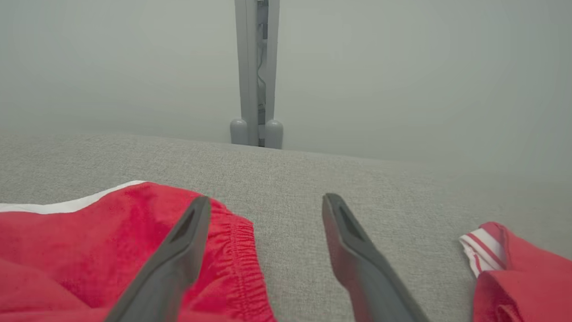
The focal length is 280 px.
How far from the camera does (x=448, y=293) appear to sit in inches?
7.48

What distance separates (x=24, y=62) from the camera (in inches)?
21.97

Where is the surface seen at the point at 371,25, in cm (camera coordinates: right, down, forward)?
(13.6, -21.6, 47.5)

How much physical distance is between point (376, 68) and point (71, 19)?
56.6 cm

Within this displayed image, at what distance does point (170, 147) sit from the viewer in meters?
0.306

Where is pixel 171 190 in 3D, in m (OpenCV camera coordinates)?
(-0.082, 0.021, 0.195)

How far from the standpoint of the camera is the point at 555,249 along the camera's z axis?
0.768ft

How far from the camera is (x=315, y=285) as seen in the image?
0.606ft

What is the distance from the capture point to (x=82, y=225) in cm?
18.7

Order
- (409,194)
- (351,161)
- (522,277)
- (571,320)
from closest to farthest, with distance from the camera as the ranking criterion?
(571,320) < (522,277) < (409,194) < (351,161)

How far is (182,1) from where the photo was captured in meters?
0.470

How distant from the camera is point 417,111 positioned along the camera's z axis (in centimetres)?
56.0

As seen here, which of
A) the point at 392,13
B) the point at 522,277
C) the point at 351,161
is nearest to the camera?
the point at 522,277

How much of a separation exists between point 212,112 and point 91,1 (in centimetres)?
28.5

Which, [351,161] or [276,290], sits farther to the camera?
[351,161]

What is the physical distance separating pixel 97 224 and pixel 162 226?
52 mm

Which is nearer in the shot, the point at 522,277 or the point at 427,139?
the point at 522,277

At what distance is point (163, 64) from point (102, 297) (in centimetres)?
49.2

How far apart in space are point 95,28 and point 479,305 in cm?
67.2

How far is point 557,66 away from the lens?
1.583ft

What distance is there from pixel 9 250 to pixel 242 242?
0.507 feet

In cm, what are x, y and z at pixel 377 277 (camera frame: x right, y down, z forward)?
(2.3, 2.9, 7.1)

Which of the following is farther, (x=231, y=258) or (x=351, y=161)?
(x=351, y=161)
